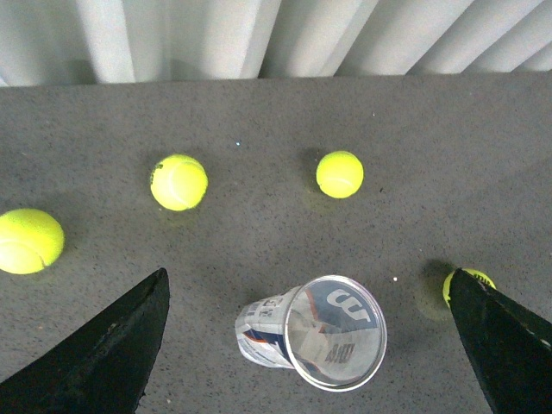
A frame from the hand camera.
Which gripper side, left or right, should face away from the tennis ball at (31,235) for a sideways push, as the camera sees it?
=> right
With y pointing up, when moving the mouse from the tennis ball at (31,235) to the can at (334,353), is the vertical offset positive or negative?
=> negative
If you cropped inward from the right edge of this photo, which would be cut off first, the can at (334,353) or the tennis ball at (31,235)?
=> the can
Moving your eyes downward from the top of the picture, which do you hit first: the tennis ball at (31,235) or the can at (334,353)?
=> the tennis ball
